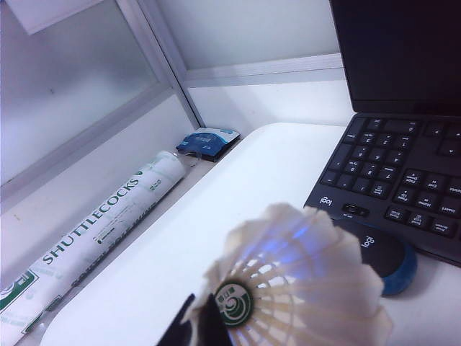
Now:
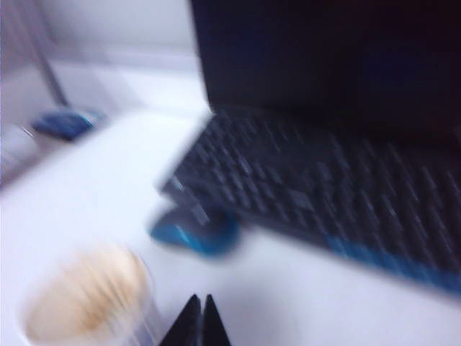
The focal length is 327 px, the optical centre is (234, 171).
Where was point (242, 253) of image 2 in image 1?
[417, 281]
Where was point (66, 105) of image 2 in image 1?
[200, 124]
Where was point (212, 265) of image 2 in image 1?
[379, 294]
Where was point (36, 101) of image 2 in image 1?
[176, 123]
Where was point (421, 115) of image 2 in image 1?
out of view
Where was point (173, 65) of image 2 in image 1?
[303, 71]
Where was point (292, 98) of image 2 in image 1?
out of view
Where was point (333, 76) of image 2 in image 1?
out of view
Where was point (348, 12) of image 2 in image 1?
out of view
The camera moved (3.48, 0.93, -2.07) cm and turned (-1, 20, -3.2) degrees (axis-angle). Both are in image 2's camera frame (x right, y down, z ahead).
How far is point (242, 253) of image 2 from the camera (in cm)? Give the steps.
Same point in image 1: (417, 281)
Lens distortion: small
Without the rotation = (417, 281) rotated by (1, -20, 3.2) degrees = (281, 268)
Parallax in x = 281 − 242 = 39 px
Pixels from centre = 281 − 234 = 47 px
Depth = (focal length × move right − pixels from centre × move ahead) ÷ parallax = (327 × 3.48 − 47 × (-2.07)) ÷ 39 = (1137.96 − (-97.29)) ÷ 39 = 1235.25 ÷ 39 = 31.7 cm
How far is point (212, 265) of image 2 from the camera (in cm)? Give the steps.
Same point in image 1: (379, 294)
Lens distortion: small
Without the rotation = (379, 294) rotated by (1, -20, 3.2) degrees = (250, 282)
Parallax in x = 250 − 212 = 38 px
Pixels from centre = 250 − 234 = 16 px
Depth = (focal length × move right − pixels from centre × move ahead) ÷ parallax = (327 × 3.48 − 16 × (-2.07)) ÷ 38 = (1137.96 − (-33.12)) ÷ 38 = 1171.08 ÷ 38 = 30.8 cm
